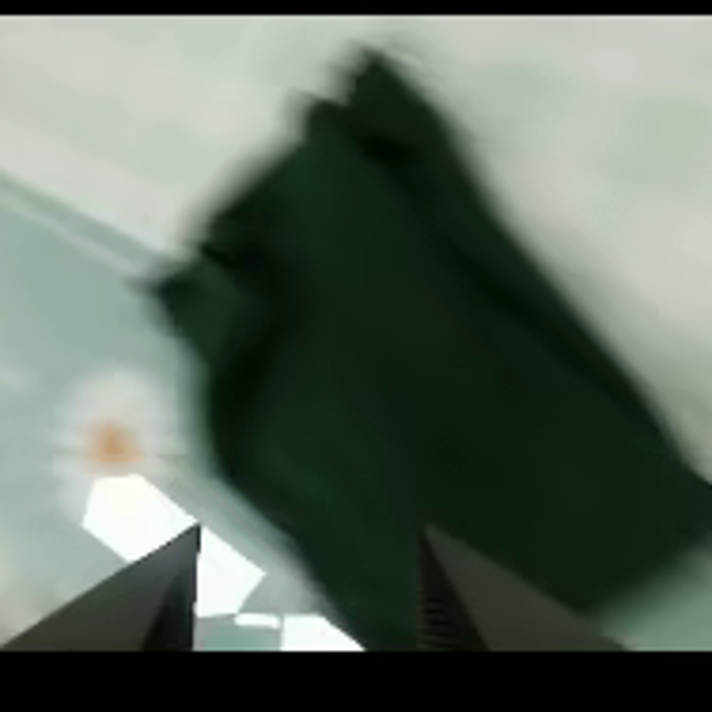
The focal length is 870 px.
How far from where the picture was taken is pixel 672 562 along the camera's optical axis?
1.198 ft

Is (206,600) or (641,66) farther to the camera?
(206,600)

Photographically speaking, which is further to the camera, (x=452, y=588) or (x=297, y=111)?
(x=297, y=111)

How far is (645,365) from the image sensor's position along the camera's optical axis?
1.214 ft

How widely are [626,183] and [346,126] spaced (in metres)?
0.155

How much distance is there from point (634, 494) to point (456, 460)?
8.4 centimetres

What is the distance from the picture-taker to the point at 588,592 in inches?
15.16

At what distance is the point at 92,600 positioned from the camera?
14.6 centimetres

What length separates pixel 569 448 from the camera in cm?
39.0

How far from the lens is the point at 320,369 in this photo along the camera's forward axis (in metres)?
0.464

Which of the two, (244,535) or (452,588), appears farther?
(244,535)

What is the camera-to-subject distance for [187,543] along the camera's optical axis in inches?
7.10

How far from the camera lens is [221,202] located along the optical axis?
20.54 inches

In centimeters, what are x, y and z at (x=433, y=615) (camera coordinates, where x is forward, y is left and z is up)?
(17.8, -1.6, -5.3)

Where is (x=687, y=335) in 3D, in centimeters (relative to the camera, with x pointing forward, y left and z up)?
(35.9, -13.3, 0.8)

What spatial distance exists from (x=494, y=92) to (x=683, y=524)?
208 millimetres

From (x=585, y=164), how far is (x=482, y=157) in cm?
5.1

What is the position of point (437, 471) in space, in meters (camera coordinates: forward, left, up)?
(0.427, -0.040, -0.057)

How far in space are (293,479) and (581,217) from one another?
0.669 feet

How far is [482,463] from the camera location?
0.413 m

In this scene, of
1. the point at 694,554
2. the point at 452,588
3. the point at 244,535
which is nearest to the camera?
the point at 452,588

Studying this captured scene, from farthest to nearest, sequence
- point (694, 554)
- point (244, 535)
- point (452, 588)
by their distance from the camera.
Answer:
point (244, 535) > point (694, 554) > point (452, 588)

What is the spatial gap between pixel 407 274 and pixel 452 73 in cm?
9.7
